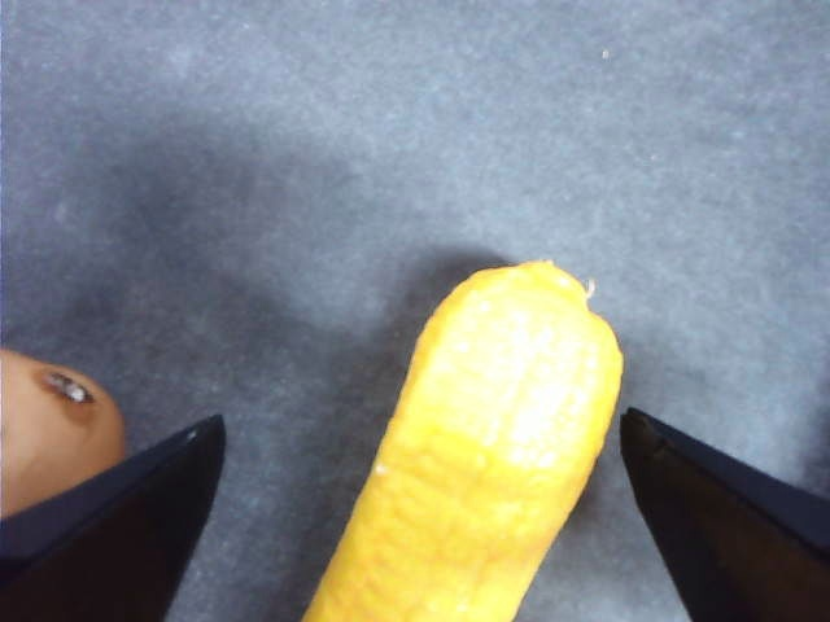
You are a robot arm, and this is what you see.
Query: Suppose a camera move to centre the potato at 52,434 is too large. Which side of centre will the potato at 52,434 end up on, left or right?
Result: right
Query: After a horizontal flip of the picture, which one should I tell a viewer is the leftmost, the cob at 486,442 or the potato at 52,434?
Result: the cob
